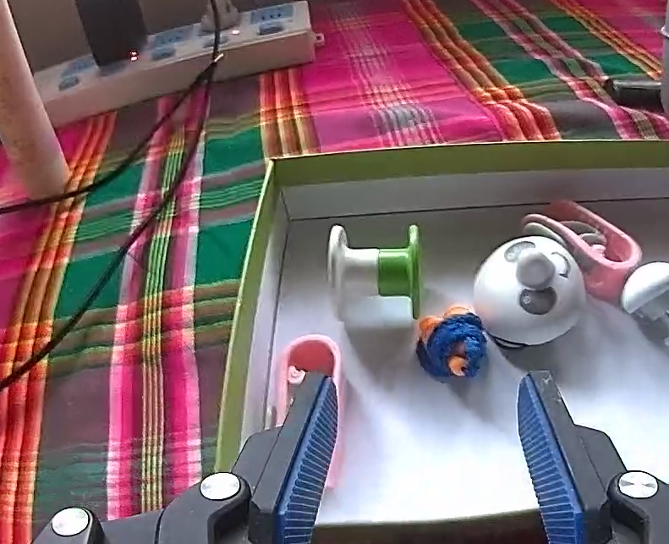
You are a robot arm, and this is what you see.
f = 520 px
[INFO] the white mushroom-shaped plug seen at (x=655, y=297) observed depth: 16.1 centimetres.
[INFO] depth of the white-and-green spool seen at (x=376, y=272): 17.9 centimetres.
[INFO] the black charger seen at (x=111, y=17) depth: 33.4 centimetres.
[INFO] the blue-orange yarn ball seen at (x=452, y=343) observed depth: 16.4 centimetres.
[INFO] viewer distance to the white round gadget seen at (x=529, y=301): 16.8 centimetres.
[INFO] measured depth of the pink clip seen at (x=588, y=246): 18.0 centimetres.
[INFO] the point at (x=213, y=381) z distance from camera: 18.9 centimetres.
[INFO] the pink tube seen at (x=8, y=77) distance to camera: 23.9 centimetres.
